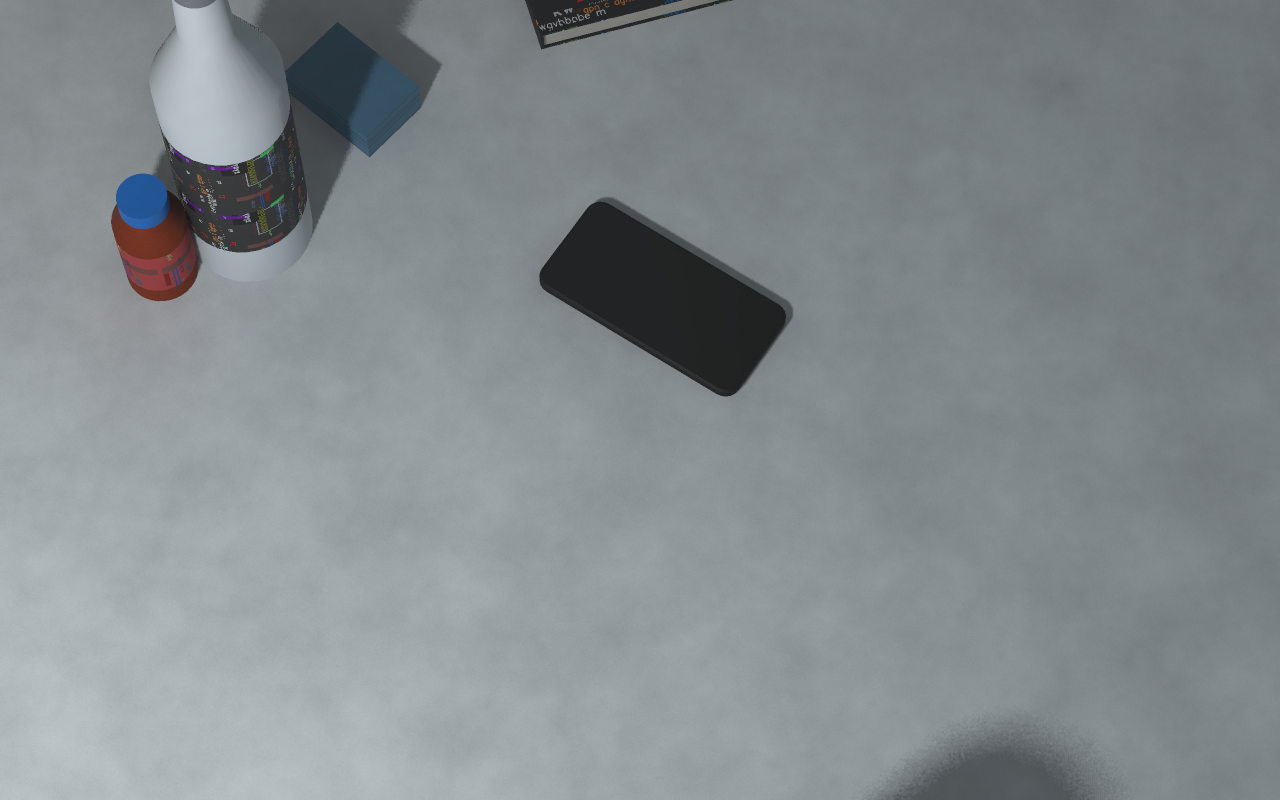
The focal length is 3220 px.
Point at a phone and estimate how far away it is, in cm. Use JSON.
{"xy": [662, 298], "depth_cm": 196.1}
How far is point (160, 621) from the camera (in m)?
1.883
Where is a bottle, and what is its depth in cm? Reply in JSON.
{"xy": [153, 239], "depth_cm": 190.1}
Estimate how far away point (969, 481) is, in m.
1.922
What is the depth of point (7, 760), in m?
1.848
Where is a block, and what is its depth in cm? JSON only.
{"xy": [353, 89], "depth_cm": 199.7}
